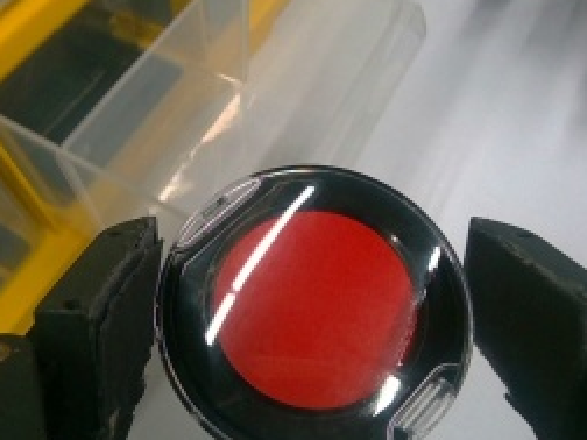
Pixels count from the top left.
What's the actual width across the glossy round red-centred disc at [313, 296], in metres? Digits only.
0.034
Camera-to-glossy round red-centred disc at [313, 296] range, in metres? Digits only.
0.087
